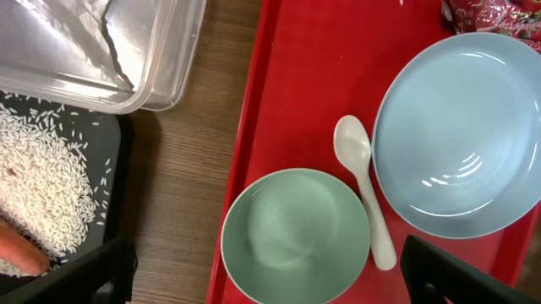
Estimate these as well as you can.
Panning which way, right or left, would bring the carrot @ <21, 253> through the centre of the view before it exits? left
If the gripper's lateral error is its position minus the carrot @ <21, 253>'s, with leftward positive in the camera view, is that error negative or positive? negative
